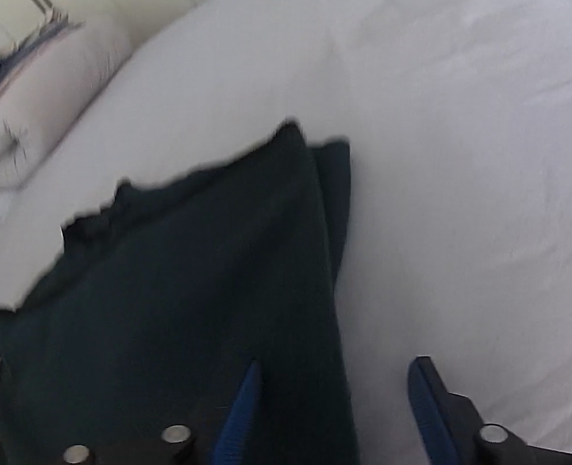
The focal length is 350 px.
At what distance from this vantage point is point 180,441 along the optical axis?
68 mm

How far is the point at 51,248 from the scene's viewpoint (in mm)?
576

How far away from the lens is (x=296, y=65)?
451 mm

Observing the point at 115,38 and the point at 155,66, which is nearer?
the point at 155,66

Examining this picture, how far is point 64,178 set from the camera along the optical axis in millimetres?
760

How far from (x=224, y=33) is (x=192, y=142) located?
1.344 ft

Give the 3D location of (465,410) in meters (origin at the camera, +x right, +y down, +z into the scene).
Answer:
(0.047, 0.046, 0.077)

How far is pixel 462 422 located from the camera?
7.2 centimetres

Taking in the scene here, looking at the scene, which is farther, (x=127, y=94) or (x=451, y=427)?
(x=127, y=94)

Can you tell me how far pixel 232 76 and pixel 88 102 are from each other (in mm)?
901

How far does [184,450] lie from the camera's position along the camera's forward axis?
6.6cm

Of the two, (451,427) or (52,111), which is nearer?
(451,427)

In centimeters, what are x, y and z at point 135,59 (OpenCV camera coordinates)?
(-58.5, -66.9, 116.6)

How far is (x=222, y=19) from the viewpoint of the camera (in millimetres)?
808

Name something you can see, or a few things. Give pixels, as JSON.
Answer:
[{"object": "rolled white duvet", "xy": [34, 94]}]

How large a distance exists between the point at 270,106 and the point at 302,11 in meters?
0.317

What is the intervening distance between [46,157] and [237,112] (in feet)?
3.010

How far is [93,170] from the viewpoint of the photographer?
658 mm
